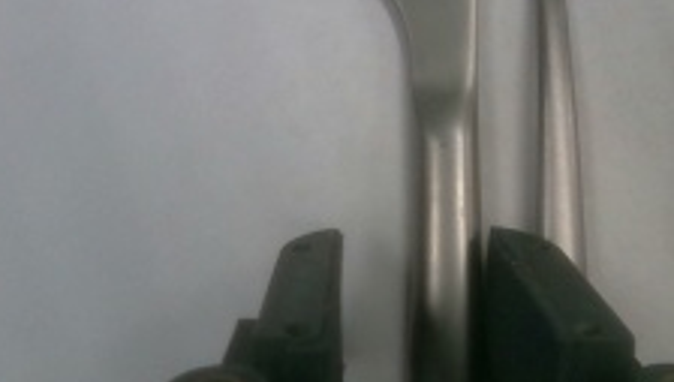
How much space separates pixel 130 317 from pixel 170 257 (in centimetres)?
1.3

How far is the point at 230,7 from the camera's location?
0.400ft

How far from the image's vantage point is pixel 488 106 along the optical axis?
11.4cm

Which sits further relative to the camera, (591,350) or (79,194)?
(79,194)

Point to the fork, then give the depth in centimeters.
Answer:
[561, 103], 11.1 centimeters

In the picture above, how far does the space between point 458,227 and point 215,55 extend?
53mm

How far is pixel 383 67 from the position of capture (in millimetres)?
117

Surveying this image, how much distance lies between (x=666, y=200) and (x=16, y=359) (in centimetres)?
11.7

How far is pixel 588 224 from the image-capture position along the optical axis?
0.358ft

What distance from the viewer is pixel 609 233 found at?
10.9 centimetres

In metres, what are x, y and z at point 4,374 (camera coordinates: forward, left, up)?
(0.116, 0.060, -0.033)

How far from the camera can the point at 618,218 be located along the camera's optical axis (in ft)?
0.357

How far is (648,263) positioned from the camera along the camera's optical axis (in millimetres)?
107

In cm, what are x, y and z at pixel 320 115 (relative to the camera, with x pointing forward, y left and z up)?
(11.7, 0.3, 1.3)

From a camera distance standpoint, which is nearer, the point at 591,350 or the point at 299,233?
the point at 591,350

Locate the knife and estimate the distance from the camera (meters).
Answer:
(440, 178), 0.111 meters

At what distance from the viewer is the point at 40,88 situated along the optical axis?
124 mm

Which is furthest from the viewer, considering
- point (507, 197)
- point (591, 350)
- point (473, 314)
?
point (507, 197)
